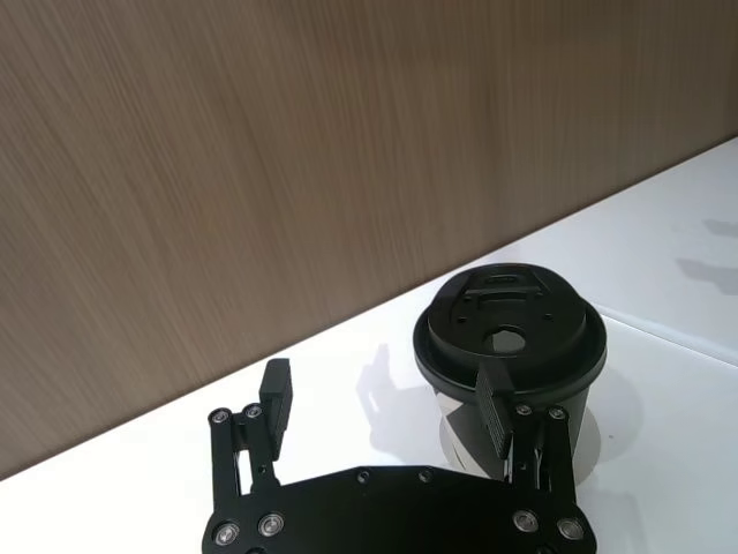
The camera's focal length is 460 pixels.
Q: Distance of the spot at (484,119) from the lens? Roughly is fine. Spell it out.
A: three hundred eighty-one millimetres
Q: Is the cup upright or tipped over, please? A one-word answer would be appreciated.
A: Upright
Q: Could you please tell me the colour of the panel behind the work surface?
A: Light brown
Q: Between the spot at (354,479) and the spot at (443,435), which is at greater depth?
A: the spot at (443,435)
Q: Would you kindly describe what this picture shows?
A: A black two-fingered gripper reaches towards a cup with a black lid on a white surface, with a brown wood-grain panel behind it.
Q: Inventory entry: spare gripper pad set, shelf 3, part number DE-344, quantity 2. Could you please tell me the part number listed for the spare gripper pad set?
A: The part number listed is DE-344.
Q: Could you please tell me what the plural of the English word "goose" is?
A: The plural of "goose" is "geese".
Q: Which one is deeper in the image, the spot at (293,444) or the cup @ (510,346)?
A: the spot at (293,444)
